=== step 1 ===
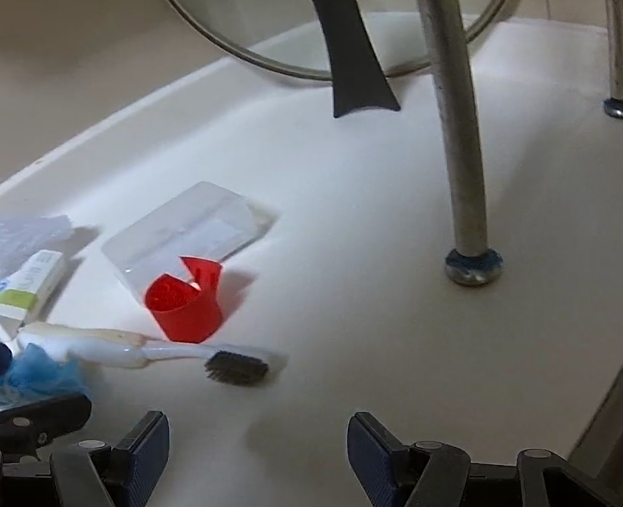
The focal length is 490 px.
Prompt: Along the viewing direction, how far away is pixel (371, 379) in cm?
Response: 20.6

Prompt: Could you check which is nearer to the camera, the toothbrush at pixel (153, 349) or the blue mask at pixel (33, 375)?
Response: blue mask

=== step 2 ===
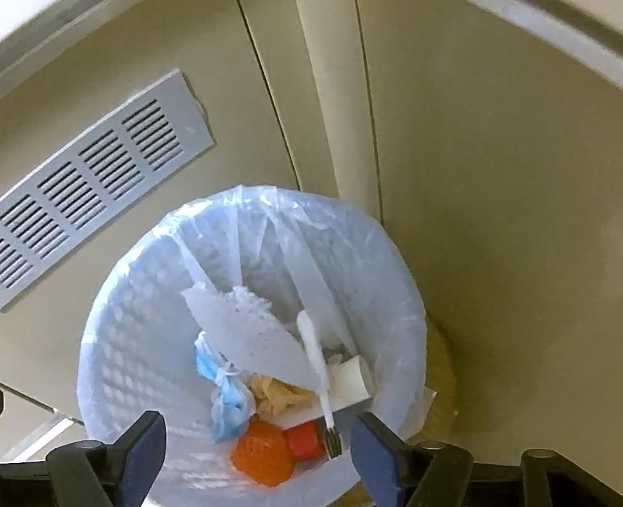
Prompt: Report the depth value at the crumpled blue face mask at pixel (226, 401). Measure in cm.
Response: 42.6

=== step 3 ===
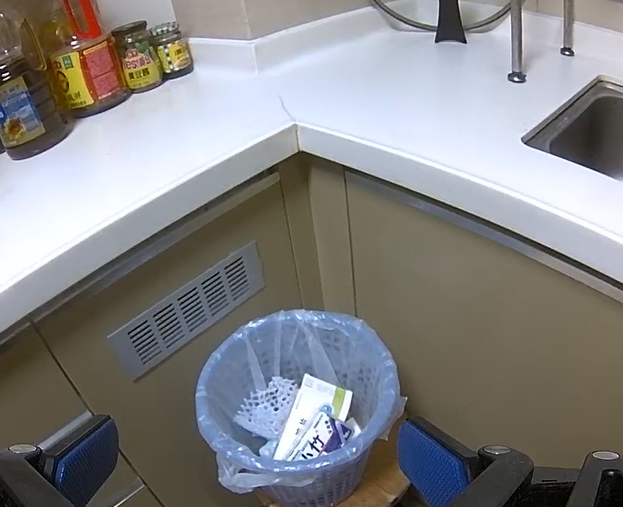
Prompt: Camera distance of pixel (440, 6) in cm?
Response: 81.1

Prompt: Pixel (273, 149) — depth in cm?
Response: 58.6

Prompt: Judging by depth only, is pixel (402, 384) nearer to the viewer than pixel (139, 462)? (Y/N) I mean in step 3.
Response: N.

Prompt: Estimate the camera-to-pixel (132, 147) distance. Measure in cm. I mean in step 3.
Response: 62.1

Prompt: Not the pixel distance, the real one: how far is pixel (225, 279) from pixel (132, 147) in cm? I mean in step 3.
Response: 21.6

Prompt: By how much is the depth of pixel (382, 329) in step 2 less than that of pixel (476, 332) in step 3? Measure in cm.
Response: 20.9

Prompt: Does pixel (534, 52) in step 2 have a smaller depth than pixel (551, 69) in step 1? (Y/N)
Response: Y.

